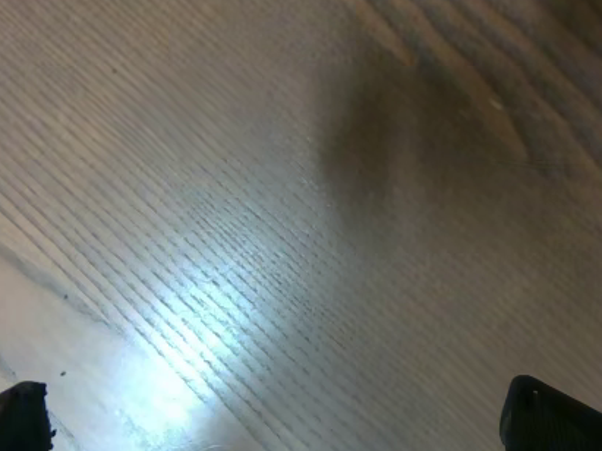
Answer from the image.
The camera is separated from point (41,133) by 0.220 meters.
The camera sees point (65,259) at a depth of 0.227 meters.
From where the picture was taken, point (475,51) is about 0.199 meters away.
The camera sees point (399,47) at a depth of 0.201 meters.
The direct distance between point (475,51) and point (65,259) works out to 0.208 meters.
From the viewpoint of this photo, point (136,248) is 0.223 meters away.
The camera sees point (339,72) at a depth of 0.204 meters.
